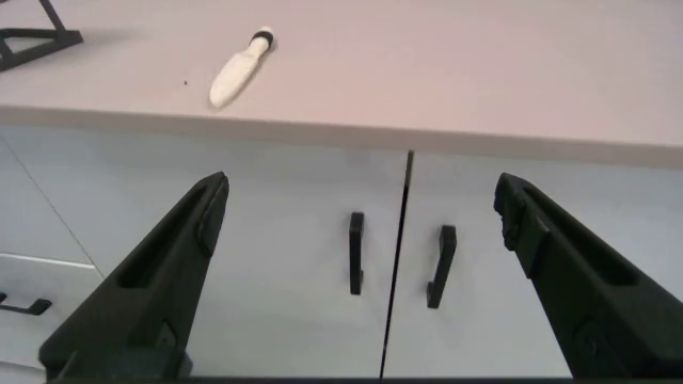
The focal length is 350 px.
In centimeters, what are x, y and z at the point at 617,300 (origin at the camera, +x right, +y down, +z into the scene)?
(5.6, 2.2, 6.9)

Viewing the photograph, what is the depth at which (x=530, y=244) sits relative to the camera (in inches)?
3.88

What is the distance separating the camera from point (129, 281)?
76 mm

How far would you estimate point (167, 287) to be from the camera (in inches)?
2.95

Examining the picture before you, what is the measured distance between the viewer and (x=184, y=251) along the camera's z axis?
84 mm

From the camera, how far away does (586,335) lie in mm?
76

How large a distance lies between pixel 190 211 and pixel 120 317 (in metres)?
0.04

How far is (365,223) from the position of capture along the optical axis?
29.2 centimetres

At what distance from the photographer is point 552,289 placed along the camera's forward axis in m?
0.09

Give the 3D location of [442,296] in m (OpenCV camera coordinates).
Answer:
(0.101, 0.102, 0.340)

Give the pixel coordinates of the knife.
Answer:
(241,70)

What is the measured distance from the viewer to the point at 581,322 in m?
0.08

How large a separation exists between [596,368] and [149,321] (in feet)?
0.30

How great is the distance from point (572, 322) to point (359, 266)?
23.1 cm

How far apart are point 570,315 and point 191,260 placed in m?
0.09
